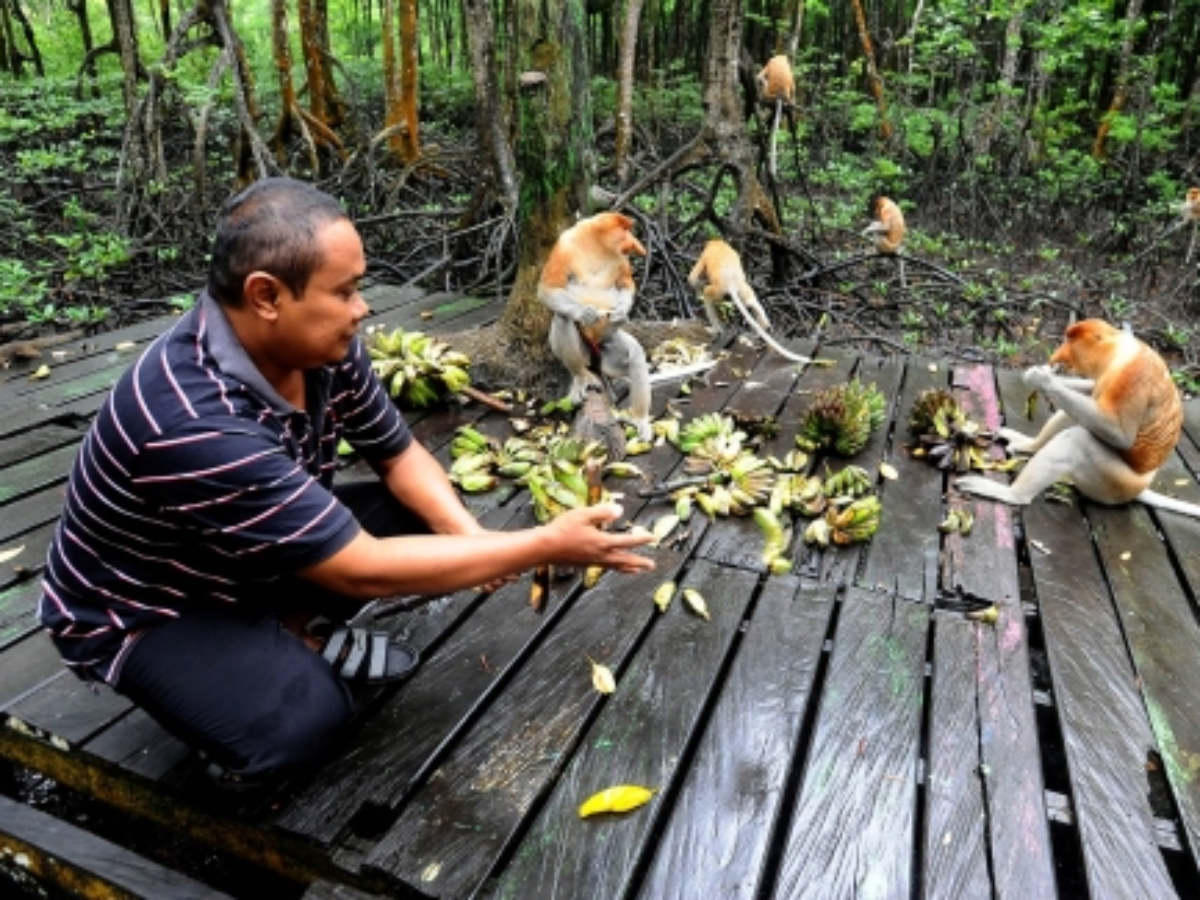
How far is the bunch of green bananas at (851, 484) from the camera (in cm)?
315.4
